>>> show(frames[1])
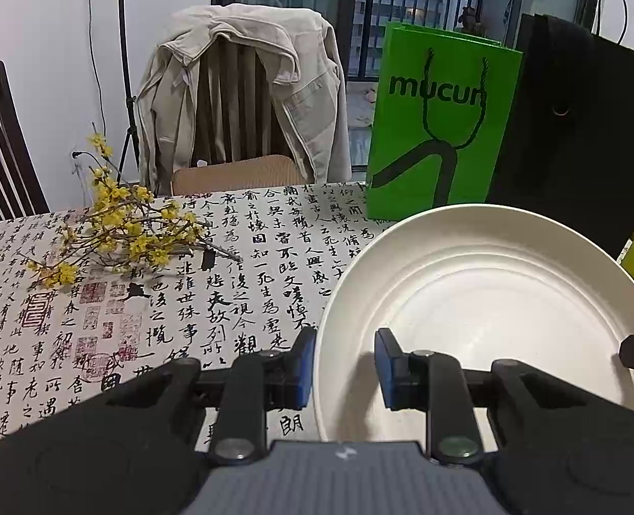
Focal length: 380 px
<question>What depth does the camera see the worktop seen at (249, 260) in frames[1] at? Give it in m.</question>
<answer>0.490 meters</answer>
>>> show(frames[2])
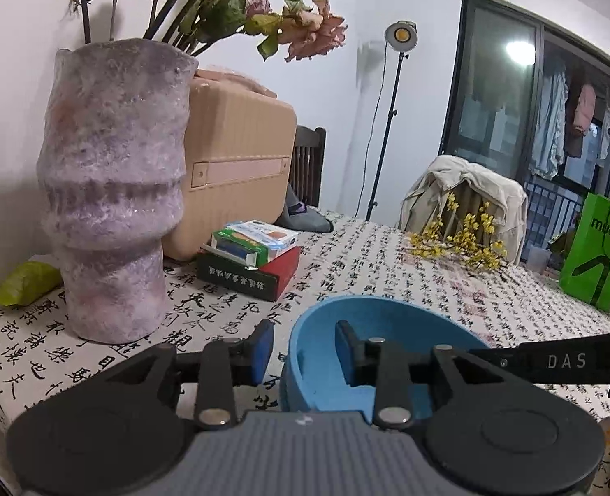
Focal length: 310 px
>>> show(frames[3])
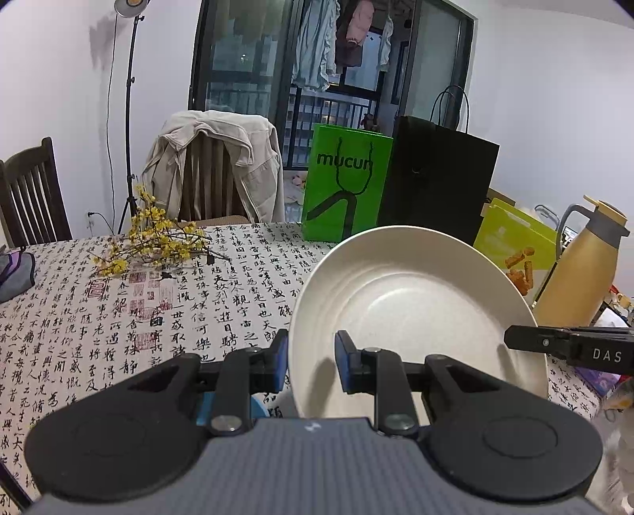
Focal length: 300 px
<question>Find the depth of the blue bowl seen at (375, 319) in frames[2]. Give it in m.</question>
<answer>0.211 meters</answer>
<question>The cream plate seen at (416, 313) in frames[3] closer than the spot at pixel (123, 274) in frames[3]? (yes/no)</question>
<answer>yes</answer>
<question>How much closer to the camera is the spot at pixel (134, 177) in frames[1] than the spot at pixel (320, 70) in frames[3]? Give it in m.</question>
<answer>0.584 meters</answer>
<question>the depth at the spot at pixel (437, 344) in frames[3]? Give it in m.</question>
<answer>0.185 meters</answer>
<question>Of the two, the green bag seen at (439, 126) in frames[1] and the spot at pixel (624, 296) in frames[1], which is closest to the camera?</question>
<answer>the spot at pixel (624, 296) in frames[1]</answer>
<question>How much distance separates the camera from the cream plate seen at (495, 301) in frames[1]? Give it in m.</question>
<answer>0.189 meters</answer>
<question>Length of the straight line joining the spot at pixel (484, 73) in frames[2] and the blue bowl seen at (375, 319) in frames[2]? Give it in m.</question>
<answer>2.379 meters</answer>
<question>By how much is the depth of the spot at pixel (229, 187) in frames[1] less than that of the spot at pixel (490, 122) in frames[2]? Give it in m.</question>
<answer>0.787 meters</answer>
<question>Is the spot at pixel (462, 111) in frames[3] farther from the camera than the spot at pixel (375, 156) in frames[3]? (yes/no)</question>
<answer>yes</answer>
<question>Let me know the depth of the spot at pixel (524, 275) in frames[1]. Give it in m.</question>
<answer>0.197 meters</answer>
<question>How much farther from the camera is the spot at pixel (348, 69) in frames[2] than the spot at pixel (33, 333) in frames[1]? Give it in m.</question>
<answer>1.147 meters</answer>
